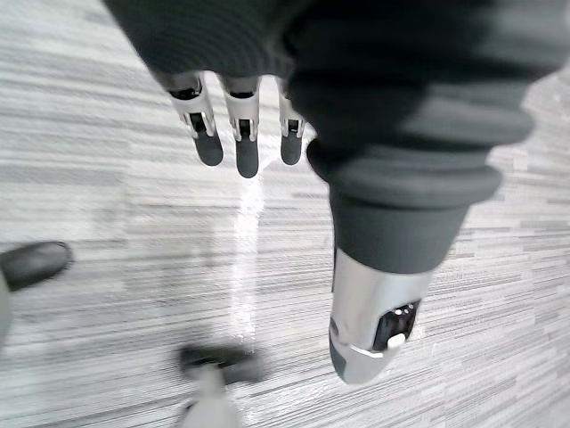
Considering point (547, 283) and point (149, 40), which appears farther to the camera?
point (547, 283)

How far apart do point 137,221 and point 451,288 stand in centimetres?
86.7

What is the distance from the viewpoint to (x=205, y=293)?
554 millimetres

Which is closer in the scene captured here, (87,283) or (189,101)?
(189,101)

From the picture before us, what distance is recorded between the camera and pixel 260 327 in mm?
590

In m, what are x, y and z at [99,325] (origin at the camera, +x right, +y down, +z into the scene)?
(-0.353, 0.192, 0.496)

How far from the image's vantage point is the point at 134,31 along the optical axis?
0.230 ft

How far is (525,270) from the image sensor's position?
989 millimetres

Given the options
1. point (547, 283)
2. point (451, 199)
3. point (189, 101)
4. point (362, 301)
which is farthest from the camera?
point (547, 283)

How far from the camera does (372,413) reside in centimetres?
69.8

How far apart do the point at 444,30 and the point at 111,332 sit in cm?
62.8

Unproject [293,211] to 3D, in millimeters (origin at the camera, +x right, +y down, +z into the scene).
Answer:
(4, -23, 620)

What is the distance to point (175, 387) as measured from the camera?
20.71 inches

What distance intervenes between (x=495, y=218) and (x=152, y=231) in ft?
3.455

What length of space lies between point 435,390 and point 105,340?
85.8cm

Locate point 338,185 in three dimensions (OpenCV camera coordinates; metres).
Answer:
(0.012, -0.009, 0.067)

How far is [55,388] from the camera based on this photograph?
47.0 centimetres

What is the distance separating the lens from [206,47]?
7.2 centimetres

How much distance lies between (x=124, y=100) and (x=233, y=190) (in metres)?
0.256

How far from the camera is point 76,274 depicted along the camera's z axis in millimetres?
485

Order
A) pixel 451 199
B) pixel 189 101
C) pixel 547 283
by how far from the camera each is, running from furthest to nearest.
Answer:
pixel 547 283
pixel 189 101
pixel 451 199

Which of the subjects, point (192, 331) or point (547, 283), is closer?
point (192, 331)

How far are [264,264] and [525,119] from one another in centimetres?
56.2
